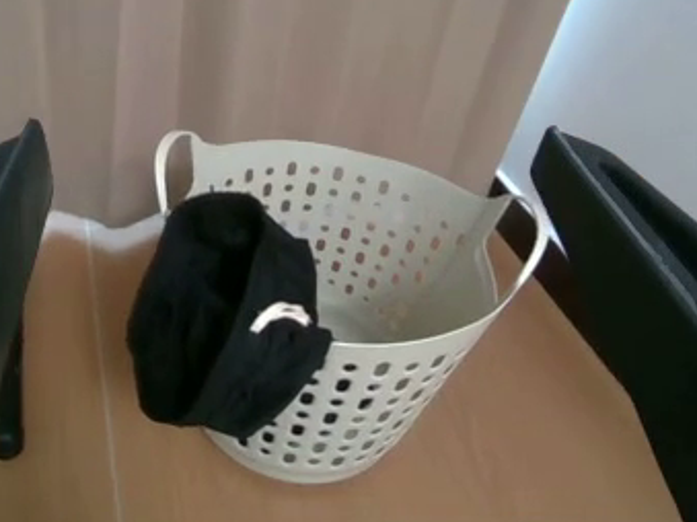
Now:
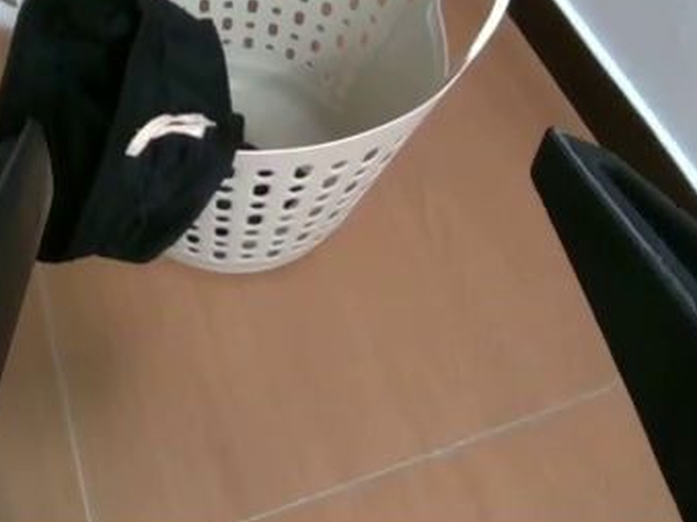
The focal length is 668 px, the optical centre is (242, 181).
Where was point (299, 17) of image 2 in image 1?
[359, 257]
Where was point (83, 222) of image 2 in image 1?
[207, 386]
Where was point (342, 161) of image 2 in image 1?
[415, 363]
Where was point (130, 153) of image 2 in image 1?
[253, 329]
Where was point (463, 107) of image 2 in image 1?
[500, 352]
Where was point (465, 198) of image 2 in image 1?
[509, 434]
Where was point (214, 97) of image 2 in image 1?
[309, 302]
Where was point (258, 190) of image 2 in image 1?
[340, 385]
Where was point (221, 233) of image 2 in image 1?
[296, 431]
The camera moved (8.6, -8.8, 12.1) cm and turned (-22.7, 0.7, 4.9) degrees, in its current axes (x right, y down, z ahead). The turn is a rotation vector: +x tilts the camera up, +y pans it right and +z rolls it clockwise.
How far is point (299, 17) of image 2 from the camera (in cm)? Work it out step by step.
Same point in image 1: (359, 257)
Lens distortion: small
With the camera's turn undone = (359, 257) rotated by (22.7, -0.7, -4.9) degrees = (349, -23)
Parallax in x = 349 − 299 = 50 px
Pixels from centre = 349 − 242 = 107 px
Depth = (focal length × move right − pixels from centre × move ahead) / parallax = (668 × 8.6 − 107 × 12.1) / 50 = (5744.8 − 1294.7) / 50 = 4450.1 / 50 = 89.0 cm
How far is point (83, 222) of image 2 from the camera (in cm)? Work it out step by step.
Same point in image 1: (207, 386)
Lens distortion: small
With the camera's turn undone = (207, 386) rotated by (22.7, -0.7, -4.9) degrees = (206, 118)
Parallax in x = 206 − 83 = 123 px
Pixels from centre = 206 − 242 = -36 px
Depth = (focal length × move right − pixels from centre × move ahead) / parallax = (668 × 8.6 − (-36) × 12.1) / 123 = (5744.8 − (-435.6)) / 123 = 6180.4 / 123 = 50.2 cm
